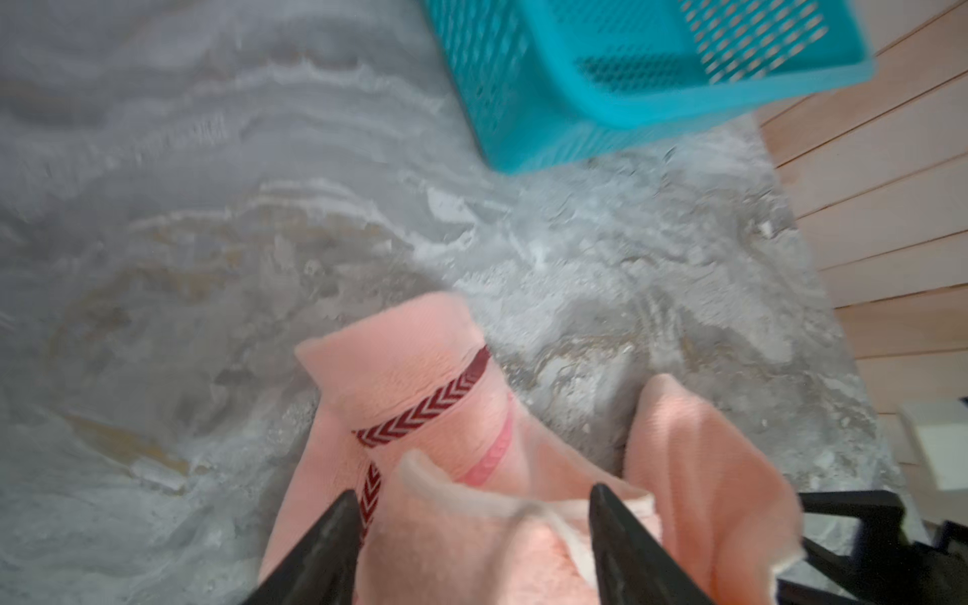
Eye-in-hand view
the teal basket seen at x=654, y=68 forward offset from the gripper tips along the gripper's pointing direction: 12.9 in
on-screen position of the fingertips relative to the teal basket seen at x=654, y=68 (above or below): below
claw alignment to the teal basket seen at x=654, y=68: right by 7.1 in, up by 5.4 in
